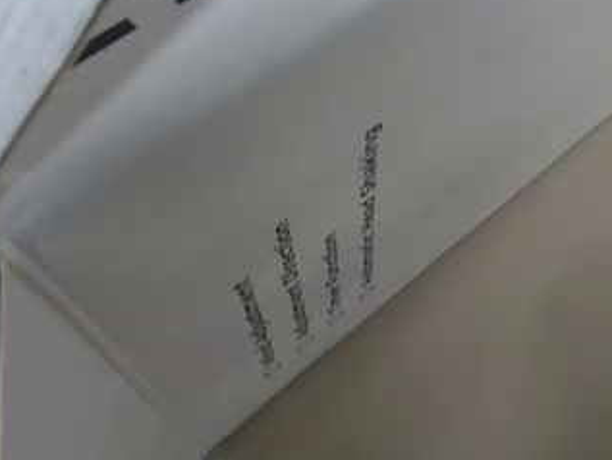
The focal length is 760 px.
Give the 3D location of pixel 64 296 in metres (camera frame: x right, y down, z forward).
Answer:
(-0.023, 0.006, 0.075)

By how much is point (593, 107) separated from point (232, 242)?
0.270ft

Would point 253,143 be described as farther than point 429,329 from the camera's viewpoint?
No

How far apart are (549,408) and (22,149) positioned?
0.321 feet

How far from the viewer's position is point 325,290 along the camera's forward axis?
112 millimetres

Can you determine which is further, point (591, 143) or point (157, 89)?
point (591, 143)

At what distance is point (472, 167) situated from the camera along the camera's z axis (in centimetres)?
11.7

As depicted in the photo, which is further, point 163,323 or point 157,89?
point 163,323

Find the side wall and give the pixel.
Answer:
[508,47]

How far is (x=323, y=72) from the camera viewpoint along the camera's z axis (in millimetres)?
75

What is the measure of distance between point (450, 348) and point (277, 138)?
70 mm

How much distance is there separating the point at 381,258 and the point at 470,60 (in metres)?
0.037

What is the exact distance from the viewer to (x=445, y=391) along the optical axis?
131 millimetres

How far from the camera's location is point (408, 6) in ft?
0.252

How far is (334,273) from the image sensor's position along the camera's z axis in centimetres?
11.0

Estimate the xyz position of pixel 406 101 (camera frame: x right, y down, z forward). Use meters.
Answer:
(0.012, -0.015, 0.088)

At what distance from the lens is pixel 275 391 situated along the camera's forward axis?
0.127 m

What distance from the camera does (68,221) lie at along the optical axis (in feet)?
0.225
